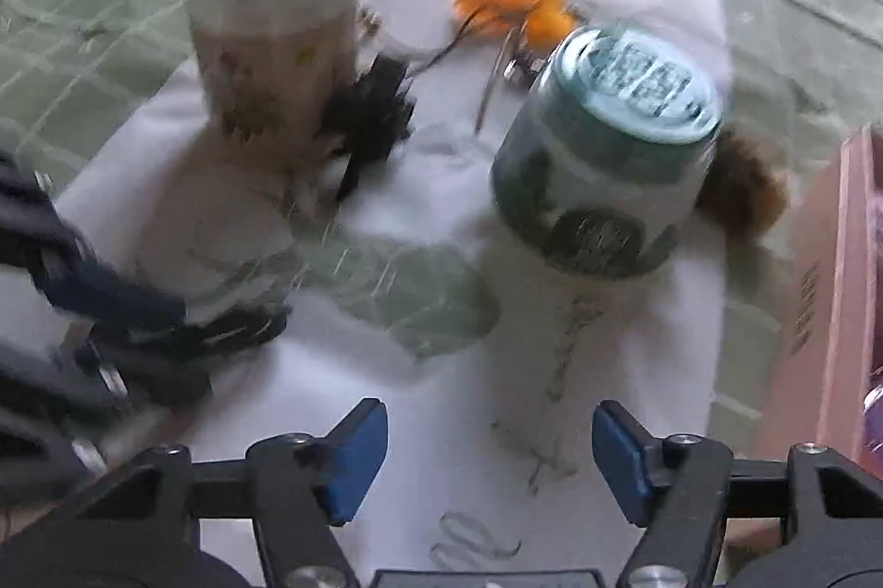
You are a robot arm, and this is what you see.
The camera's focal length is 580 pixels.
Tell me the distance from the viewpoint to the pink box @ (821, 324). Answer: ~0.195 meters
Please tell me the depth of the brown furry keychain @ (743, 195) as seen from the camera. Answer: ~0.253 meters
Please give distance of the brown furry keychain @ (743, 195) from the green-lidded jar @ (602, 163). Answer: ~0.103 meters
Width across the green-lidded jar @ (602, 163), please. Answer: ~0.073 meters
